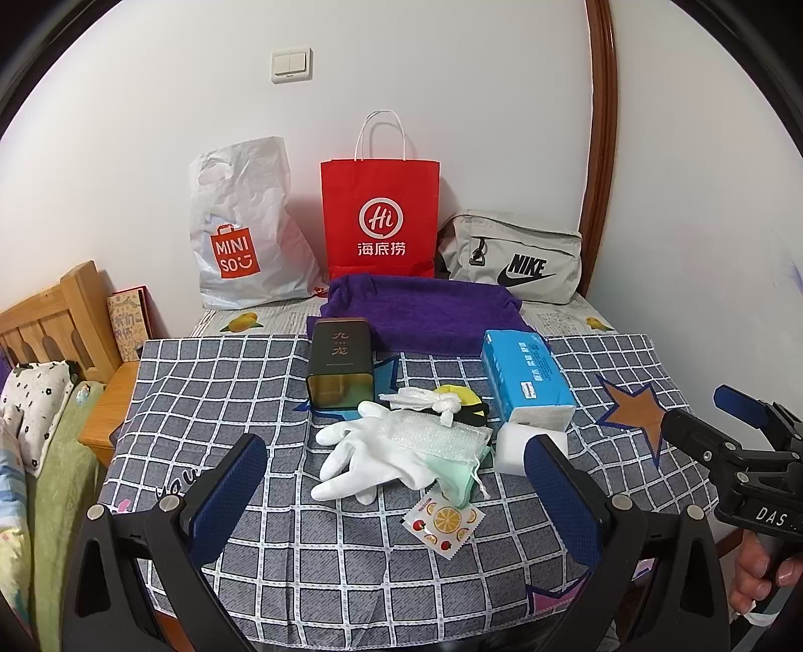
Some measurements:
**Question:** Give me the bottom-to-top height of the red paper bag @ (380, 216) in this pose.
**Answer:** Its top is 0.261 m up.

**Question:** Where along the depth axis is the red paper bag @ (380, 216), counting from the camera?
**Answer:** 0.564 m or so.

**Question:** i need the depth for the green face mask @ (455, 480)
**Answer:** About 0.276 m from the camera.

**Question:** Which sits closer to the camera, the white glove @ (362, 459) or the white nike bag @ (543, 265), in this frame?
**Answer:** The white glove is closer.

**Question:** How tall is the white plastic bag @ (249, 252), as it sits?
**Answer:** It's 0.310 m tall.

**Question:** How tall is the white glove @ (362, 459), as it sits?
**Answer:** Its top is 0.053 m up.

